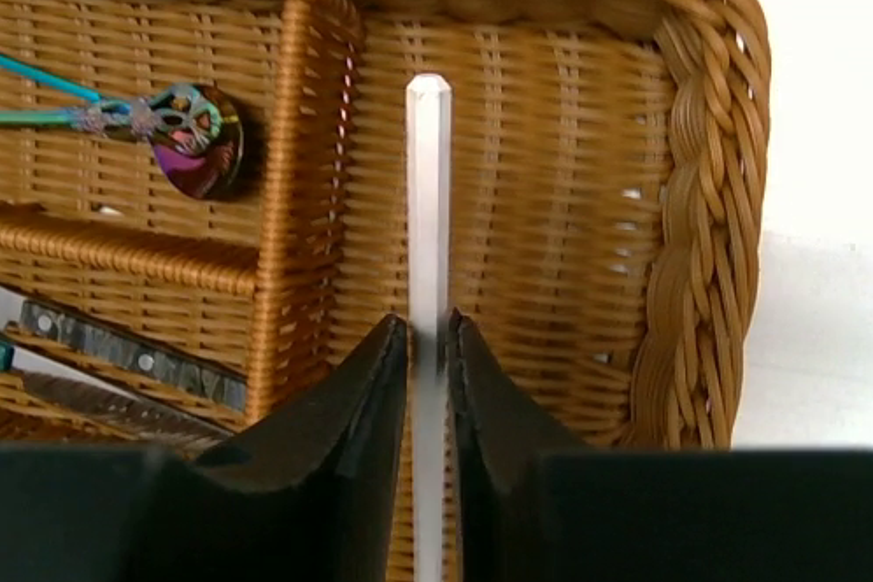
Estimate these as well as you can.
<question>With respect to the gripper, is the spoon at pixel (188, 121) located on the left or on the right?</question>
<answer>left</answer>
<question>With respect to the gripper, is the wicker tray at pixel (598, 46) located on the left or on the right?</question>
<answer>right</answer>
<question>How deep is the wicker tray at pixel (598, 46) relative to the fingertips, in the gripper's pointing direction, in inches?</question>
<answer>4.4 in</answer>
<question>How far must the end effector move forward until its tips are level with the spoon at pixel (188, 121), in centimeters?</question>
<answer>10.8 cm</answer>
